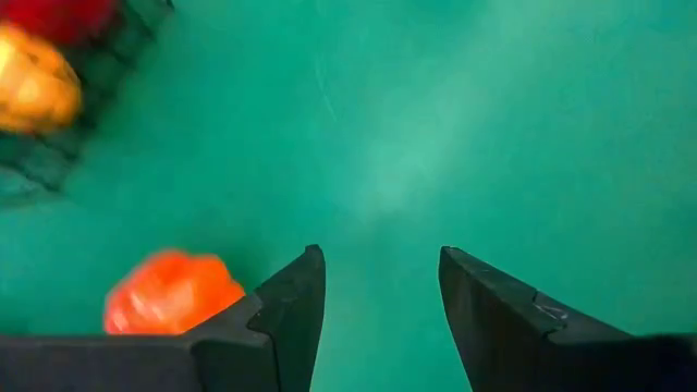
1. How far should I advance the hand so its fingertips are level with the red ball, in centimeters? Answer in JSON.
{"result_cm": 12.9}
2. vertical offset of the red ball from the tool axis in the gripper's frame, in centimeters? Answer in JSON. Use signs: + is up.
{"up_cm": 8.3}
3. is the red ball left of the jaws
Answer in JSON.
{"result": true}
